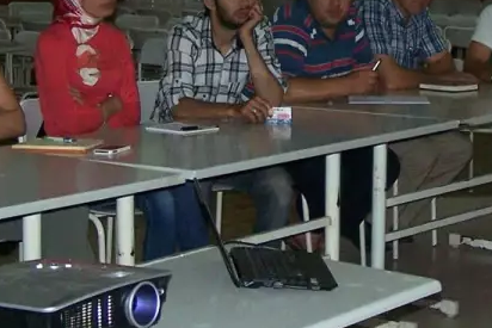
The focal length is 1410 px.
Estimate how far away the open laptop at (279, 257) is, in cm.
259.8
